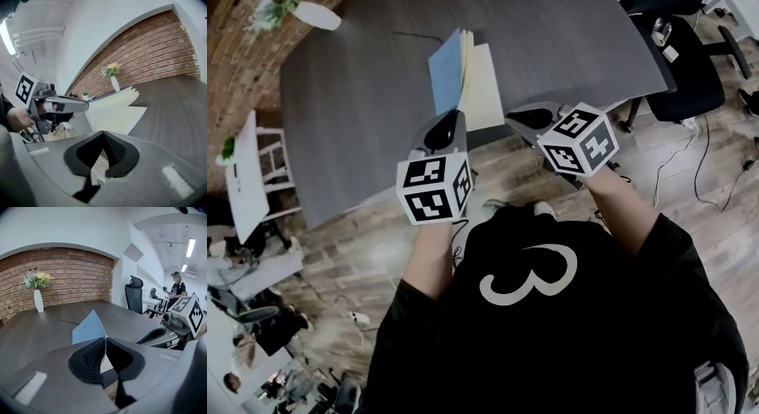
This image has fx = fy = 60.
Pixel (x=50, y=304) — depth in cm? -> 57.2 cm.
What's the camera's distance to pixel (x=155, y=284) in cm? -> 236.9 cm.
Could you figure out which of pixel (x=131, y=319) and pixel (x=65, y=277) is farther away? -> Pixel (x=65, y=277).
